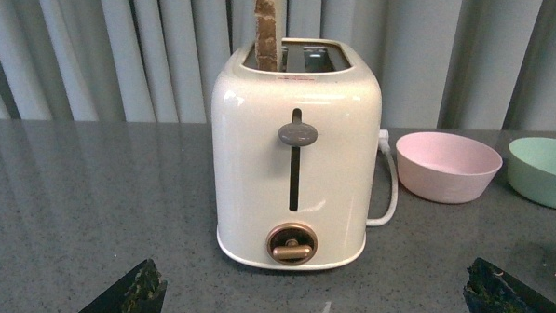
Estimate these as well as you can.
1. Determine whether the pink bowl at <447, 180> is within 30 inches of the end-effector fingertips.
yep
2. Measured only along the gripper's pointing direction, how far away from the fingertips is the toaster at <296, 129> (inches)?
approximately 5.3 inches
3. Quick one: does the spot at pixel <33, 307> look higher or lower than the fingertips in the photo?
lower
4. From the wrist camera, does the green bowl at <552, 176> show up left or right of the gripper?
right
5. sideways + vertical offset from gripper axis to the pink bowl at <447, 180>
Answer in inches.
right 6.8 inches and down 4.7 inches
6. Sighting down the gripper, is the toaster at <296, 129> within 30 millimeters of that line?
yep
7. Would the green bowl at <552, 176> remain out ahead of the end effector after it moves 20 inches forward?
nope
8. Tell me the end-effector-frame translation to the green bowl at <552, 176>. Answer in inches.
right 11.2 inches, down 4.5 inches and forward 10.3 inches
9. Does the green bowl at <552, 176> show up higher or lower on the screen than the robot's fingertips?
higher
